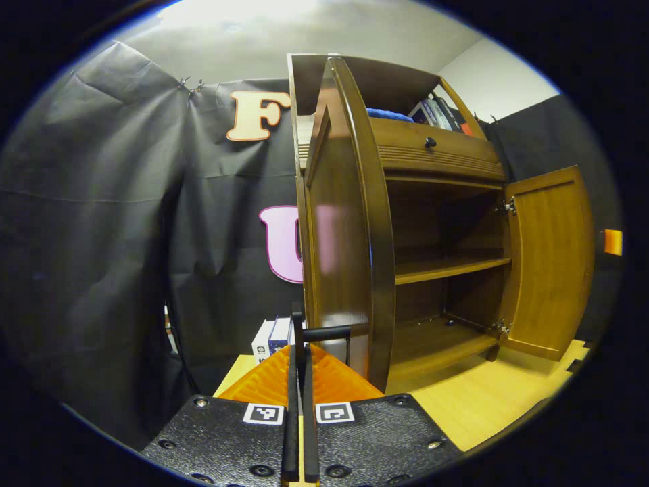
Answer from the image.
From this vantage point, how far off is pixel <463, 224>?
Answer:
about 630mm
Pixel <431, 233> or pixel <122, 201>, farther from camera?
Answer:
pixel <431, 233>
In the actual world, the brown wooden double-door shoe cabinet near <442, 159> is how far from pixel <313, 100>?
Answer:
about 583mm
Based on this photo, what's the distance between pixel <431, 233> and pixel <463, 224>?
Answer:
about 135mm
need distance pixel <175, 233> to pixel <228, 121>
Answer:
about 541mm
What's the as-the-crow-flies distance from pixel <463, 318> to pixel <122, 201>?
Answer:
about 1128mm
Which one is closer up, pixel <175, 233> or the brown wooden double-door shoe cabinet near <442, 159>?
Answer:
the brown wooden double-door shoe cabinet near <442, 159>
Estimate depth: pixel <313, 100>.
Answer:
about 666mm
